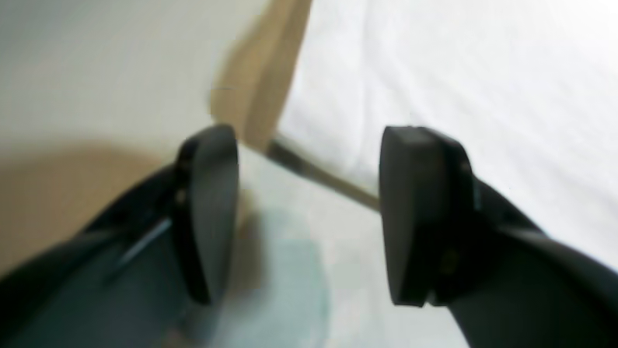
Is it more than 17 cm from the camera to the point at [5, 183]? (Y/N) N
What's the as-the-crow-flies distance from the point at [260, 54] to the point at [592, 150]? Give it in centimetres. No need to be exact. 18 cm
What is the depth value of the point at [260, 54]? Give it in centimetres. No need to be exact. 16 cm
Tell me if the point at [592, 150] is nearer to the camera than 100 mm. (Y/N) N
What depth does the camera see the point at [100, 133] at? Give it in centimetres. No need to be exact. 12 cm
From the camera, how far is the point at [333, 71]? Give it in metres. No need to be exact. 0.17 m
